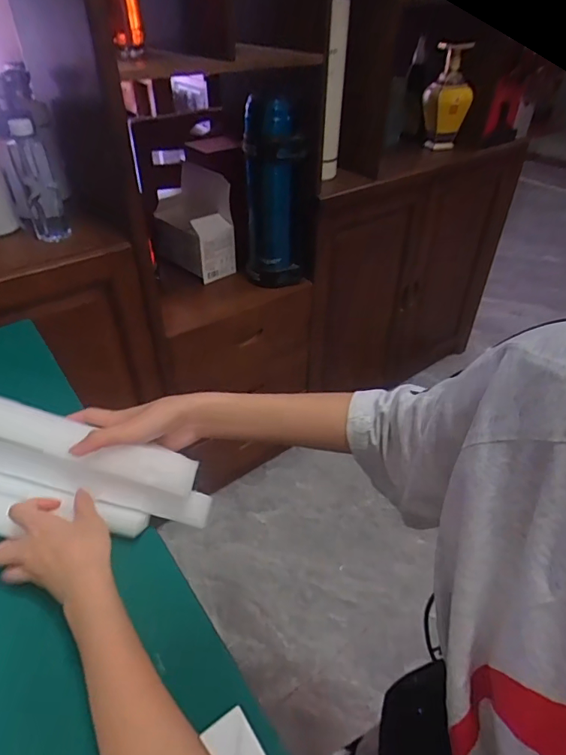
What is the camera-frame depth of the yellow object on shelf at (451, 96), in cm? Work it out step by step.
Opposite edges: (449, 42), (446, 149)
Actual size across the line of sight ≈ 27.7 cm
Size in the image = √((449 - 446)² + (149 - 42)²) = 107 px
Focal length ≈ 470 px
Distance = focal length × actual size / size in the image = 470 × 27.7 / 107 = 121.7 cm
